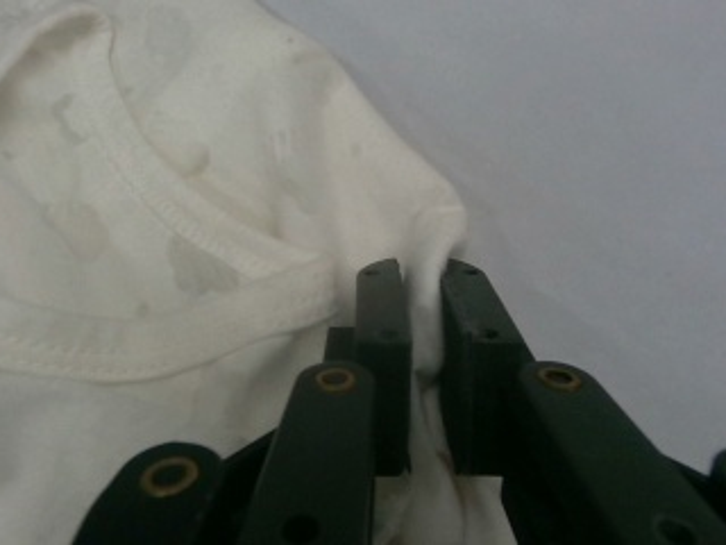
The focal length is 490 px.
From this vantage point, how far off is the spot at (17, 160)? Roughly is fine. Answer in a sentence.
The distance from the camera to the spot at (17, 160) is 0.16 meters.
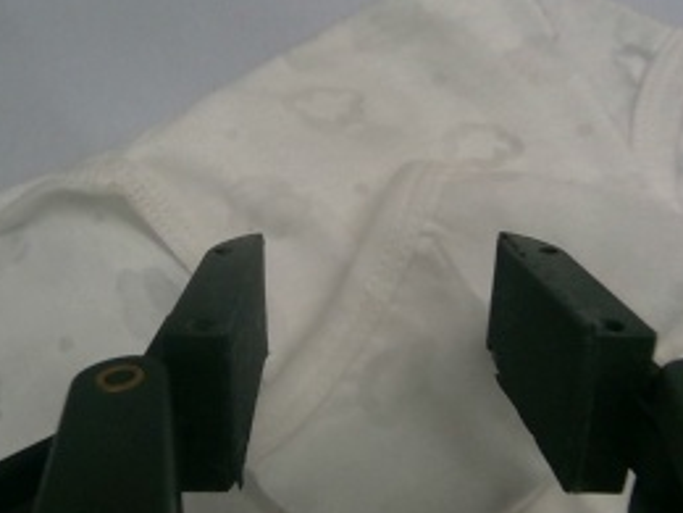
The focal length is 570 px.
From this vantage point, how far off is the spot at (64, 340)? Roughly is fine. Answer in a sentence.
The distance from the camera to the spot at (64, 340) is 0.12 meters.
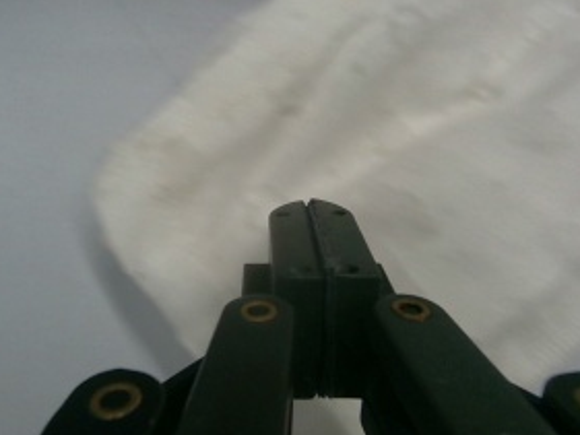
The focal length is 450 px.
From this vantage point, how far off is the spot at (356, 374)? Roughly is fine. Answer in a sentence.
The distance from the camera to the spot at (356, 374) is 0.08 meters.
